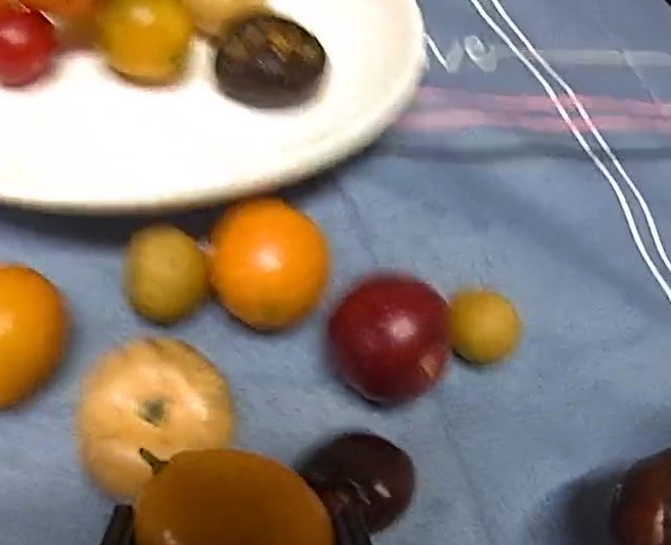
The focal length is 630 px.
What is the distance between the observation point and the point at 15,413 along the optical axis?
165 millimetres

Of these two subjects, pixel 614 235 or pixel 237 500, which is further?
pixel 614 235

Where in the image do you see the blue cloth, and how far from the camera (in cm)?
(540, 286), 23.7 cm

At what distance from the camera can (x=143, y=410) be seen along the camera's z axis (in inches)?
6.00

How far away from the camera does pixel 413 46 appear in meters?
0.250

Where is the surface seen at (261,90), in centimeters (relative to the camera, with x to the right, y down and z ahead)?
(-2.6, -7.1, 23.3)

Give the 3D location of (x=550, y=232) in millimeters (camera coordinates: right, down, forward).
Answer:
(91, -19, 255)

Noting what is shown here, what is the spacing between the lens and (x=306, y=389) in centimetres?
19.5

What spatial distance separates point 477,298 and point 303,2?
0.175 metres

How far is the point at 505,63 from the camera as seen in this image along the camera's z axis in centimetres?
31.1

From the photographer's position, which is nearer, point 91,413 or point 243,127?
point 91,413

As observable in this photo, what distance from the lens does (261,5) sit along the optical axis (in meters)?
0.255

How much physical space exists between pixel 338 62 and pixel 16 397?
19.3 cm

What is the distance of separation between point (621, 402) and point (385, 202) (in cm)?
11.9

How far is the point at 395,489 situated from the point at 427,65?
20.9cm

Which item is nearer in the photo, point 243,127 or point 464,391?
point 464,391

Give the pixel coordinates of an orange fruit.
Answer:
(235, 542)

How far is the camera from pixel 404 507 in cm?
16.7

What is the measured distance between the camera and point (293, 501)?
10.2 centimetres
